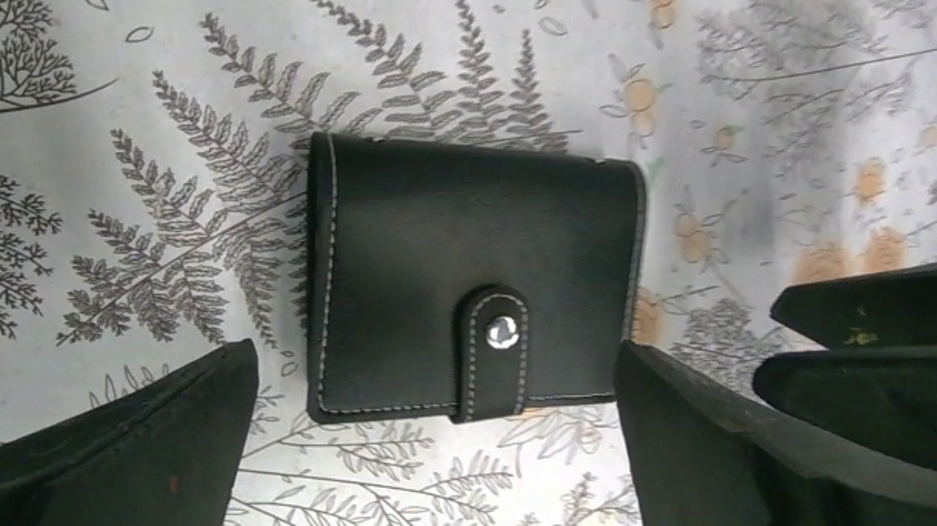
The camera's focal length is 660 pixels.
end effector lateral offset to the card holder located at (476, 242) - right 0.4 inches
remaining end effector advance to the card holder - 1.7 inches
